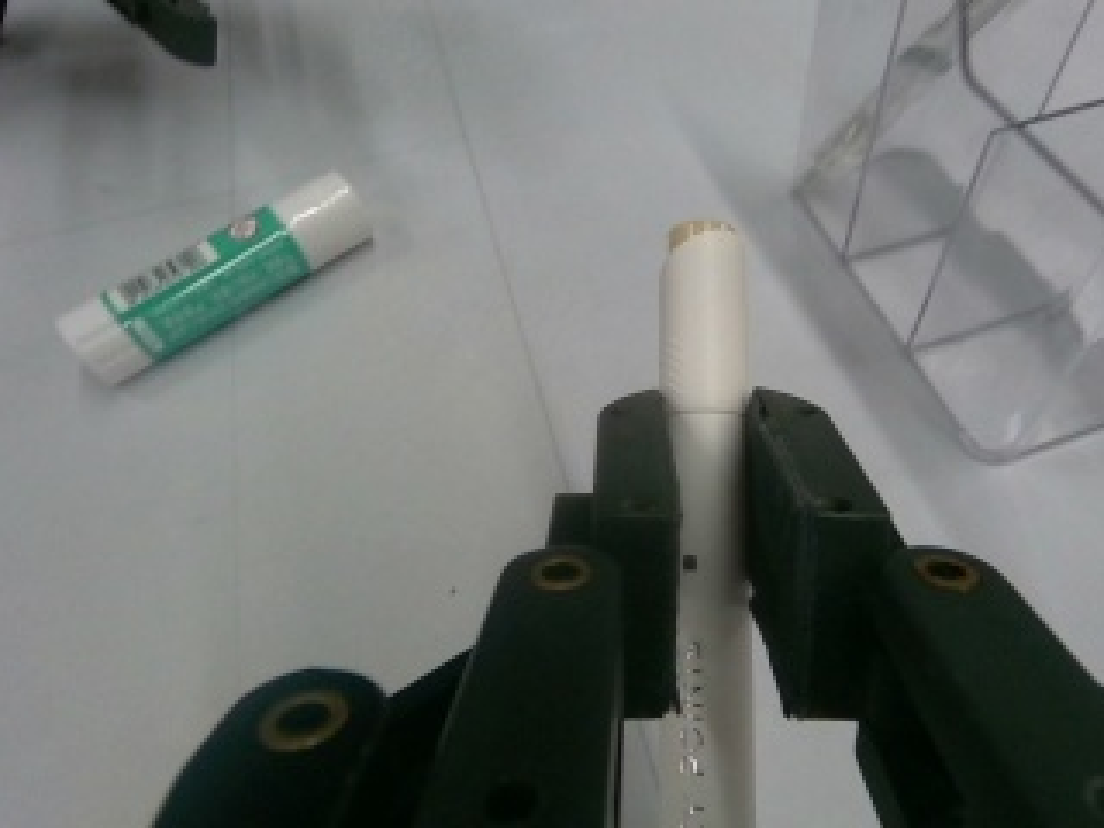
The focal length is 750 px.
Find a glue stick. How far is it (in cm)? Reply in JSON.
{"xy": [208, 281], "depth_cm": 23.2}
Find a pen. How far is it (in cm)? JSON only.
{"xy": [705, 329], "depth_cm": 9.5}
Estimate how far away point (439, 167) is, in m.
0.290
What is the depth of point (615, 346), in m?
0.236
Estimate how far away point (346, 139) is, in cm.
30.3
